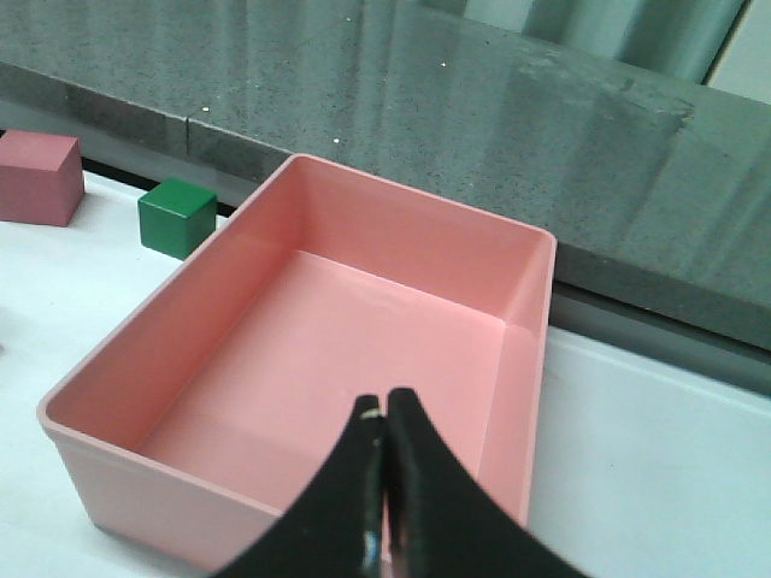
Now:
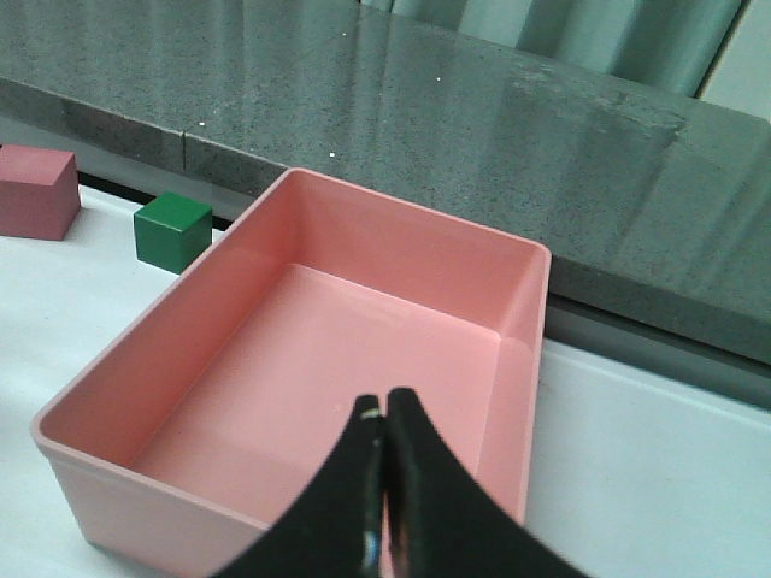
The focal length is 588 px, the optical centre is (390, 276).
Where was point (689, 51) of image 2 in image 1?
[697, 36]
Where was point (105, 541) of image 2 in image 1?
[112, 523]
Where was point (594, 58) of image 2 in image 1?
[601, 44]
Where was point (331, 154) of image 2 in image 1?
[335, 140]
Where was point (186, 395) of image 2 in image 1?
[191, 380]
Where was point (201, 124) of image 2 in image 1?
[205, 109]
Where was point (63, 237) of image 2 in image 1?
[67, 223]
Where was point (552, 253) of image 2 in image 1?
[558, 240]
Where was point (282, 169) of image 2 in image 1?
[286, 155]
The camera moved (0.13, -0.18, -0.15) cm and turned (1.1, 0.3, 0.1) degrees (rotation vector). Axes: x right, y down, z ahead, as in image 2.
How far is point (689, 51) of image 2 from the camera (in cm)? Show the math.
In image 1: (697, 36)
Lens distortion: small
With the camera's turn undone = (697, 36) rotated by (-1.1, -0.3, -0.1) degrees = (690, 49)
Shift in y = 49 - 51 = -2 px, too small to triangulate
Depth ≈ 89.4 cm
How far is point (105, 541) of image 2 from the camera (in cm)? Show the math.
In image 1: (112, 523)
Lens distortion: small
With the camera's turn undone = (112, 523) rotated by (-1.1, -0.3, -0.1) degrees = (106, 538)
Shift in y = 538 - 541 = -3 px, too small to triangulate
Depth ≈ 32.6 cm
